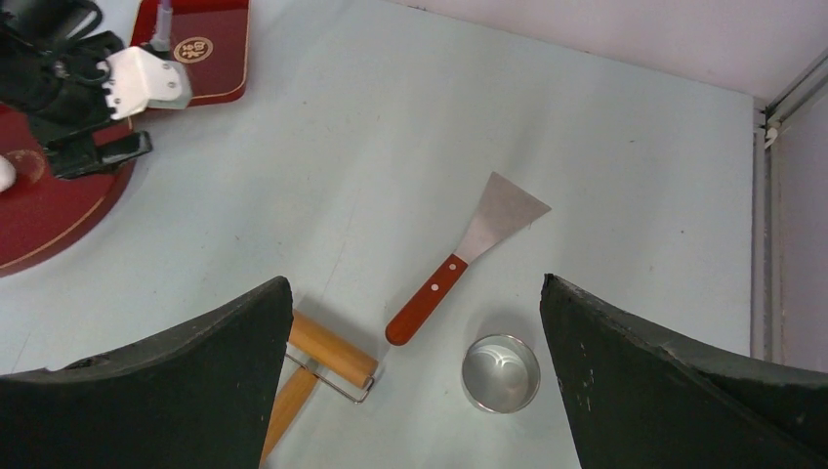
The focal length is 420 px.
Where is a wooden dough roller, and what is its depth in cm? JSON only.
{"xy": [349, 362], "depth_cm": 38.3}
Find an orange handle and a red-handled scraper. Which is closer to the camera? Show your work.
Orange handle: pixel (403, 326), depth: about 40.7 cm
Red-handled scraper: pixel (510, 209), depth: about 49.1 cm
Depths: 40.7 < 49.1
Closer to the camera: orange handle
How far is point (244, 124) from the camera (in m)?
0.549
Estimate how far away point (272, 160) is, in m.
0.522
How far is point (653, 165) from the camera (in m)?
0.523
